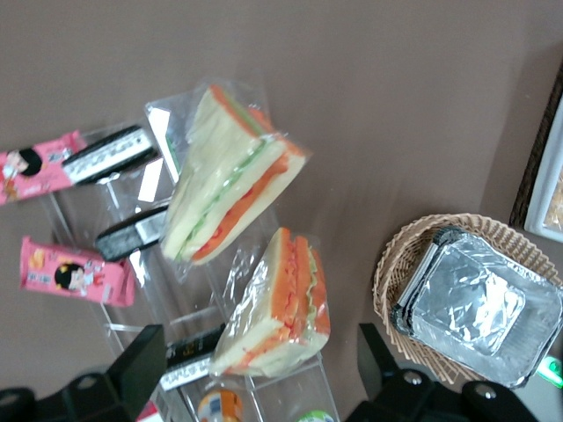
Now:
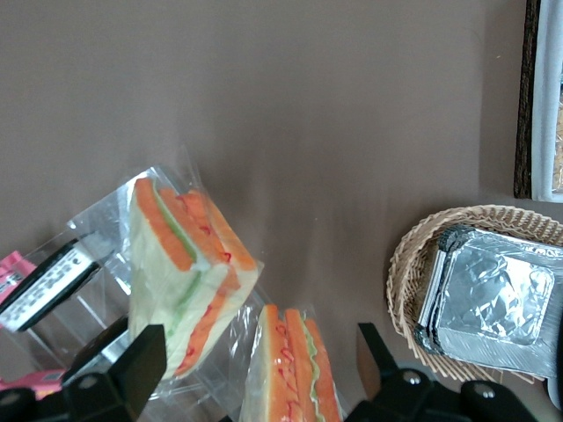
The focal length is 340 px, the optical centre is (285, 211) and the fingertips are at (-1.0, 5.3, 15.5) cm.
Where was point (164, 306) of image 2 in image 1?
[224, 168]
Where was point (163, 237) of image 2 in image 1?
[236, 117]
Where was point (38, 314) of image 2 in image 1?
[96, 175]
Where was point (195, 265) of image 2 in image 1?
[263, 136]
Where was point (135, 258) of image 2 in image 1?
[202, 137]
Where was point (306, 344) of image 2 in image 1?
[309, 263]
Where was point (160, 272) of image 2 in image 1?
[231, 137]
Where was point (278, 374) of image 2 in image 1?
[284, 271]
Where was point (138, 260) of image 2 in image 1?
[205, 137]
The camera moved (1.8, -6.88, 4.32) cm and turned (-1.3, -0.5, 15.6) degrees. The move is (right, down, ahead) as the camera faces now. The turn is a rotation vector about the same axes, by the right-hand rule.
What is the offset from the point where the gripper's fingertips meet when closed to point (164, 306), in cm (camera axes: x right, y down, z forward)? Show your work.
In image 1: (224, 168)
Lens distortion: small
Corrected for the turn = (224, 168) rotated by (1.3, 0.5, -15.6) degrees = (217, 178)
Shift in y = 178 − 306 = -128 px
Pixels from centre = 178 − 211 = -33 px
Depth = (focal length × move down − pixels from centre × move ahead) ÷ shift = (340 × (-6.88) − (-33) × 4.32) ÷ (-128) = (-2339.2 − (-142.56)) ÷ (-128) = -2196.64 ÷ (-128) = 17.2 cm
Right of the camera = (x − centre x) × depth ÷ focal length = (164 − 285) × 17.2 ÷ 340 = -6.1 cm
Down from the camera = (y − centre y) × depth ÷ focal length = (306 − 211) × 17.2 ÷ 340 = 4.8 cm
From the fingertips = (right, down, depth) − fingertips = (-6.1, 4.8, 17.2) − (-1.0, 5.3, 15.5) = (-5.1, -0.5, 1.7) cm
Between the fingers? no
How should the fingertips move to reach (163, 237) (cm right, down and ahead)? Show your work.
In image 1: (236, 117)
Lens distortion: small
Corrected for the turn = (236, 117) rotated by (1.3, 0.5, -15.6) degrees = (214, 125)
Shift in y = 125 − 237 = -112 px
Pixels from centre = 125 − 211 = -86 px
Depth = (focal length × move down − pixels from centre × move ahead) ÷ shift = (340 × (-6.88) − (-86) × 4.32) ÷ (-112) = (-2339.2 − (-371.52)) ÷ (-112) = -1967.68 ÷ (-112) = 17.6 cm
Right of the camera = (x − centre x) × depth ÷ focal length = (163 − 285) × 17.6 ÷ 340 = -6.3 cm
Down from the camera = (y − centre y) × depth ÷ focal length = (237 − 211) × 17.6 ÷ 340 = 1.3 cm
From the fingertips = (right, down, depth) − fingertips = (-6.3, 1.3, 17.6) − (-1.0, 5.3, 15.5) = (-5.3, -4.0, 2.1) cm
Between the fingers? no
